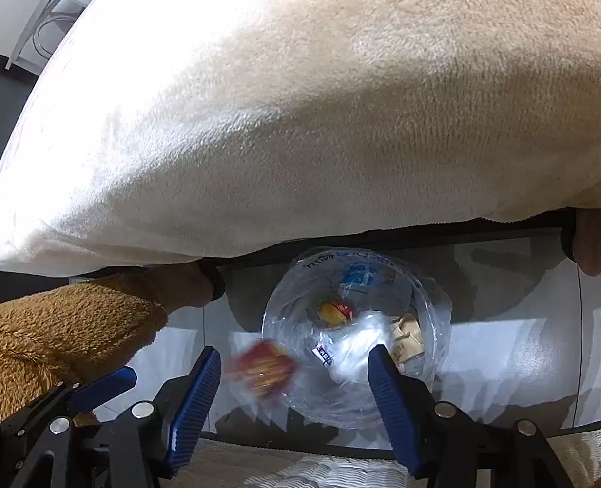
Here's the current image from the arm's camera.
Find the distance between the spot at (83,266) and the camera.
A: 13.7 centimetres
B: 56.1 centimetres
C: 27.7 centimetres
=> C: 27.7 centimetres
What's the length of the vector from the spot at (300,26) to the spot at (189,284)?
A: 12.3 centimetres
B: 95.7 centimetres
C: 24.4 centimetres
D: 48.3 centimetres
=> D: 48.3 centimetres
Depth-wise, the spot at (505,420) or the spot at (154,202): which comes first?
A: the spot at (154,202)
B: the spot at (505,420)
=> A: the spot at (154,202)
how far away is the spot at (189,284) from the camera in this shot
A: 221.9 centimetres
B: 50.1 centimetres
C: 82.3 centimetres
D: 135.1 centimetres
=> B: 50.1 centimetres
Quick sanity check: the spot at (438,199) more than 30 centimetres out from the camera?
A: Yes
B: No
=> B: No
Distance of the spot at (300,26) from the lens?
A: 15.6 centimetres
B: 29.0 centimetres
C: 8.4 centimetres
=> C: 8.4 centimetres
